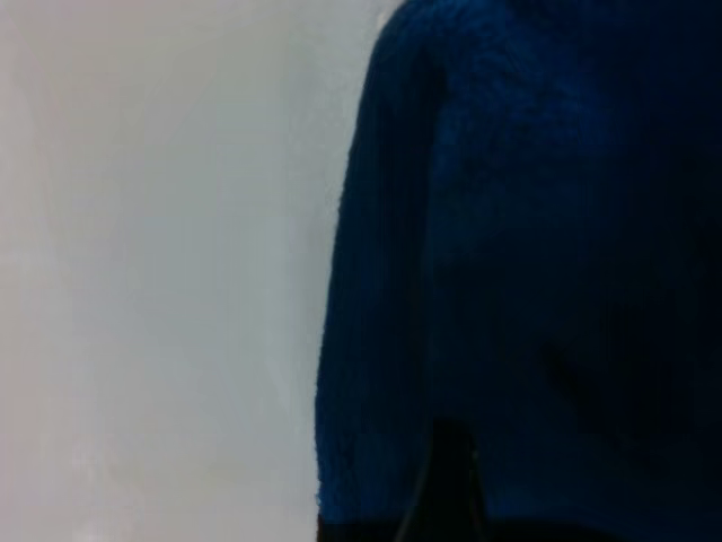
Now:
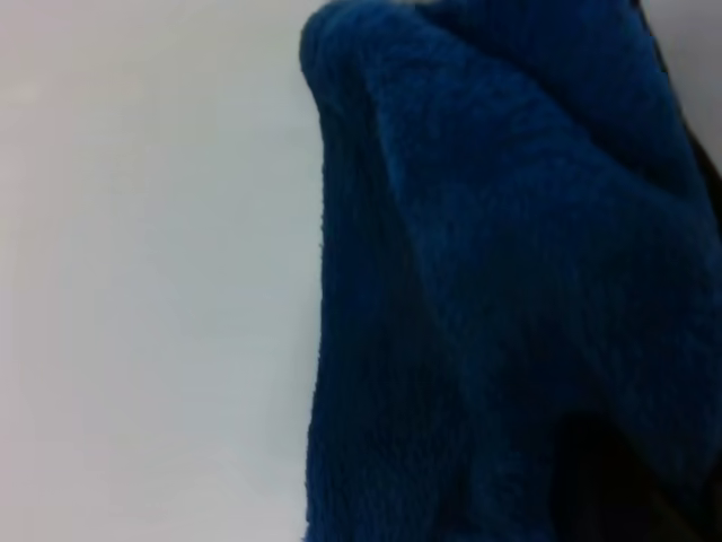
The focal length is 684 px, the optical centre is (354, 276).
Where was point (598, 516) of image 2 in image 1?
on the gripper
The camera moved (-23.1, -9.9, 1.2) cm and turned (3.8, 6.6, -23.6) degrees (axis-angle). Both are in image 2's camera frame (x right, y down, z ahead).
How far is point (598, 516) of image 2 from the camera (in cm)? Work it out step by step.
Same point in image 1: it moves with the camera, so can't triangulate
Estimated depth ≈ 9.2 cm
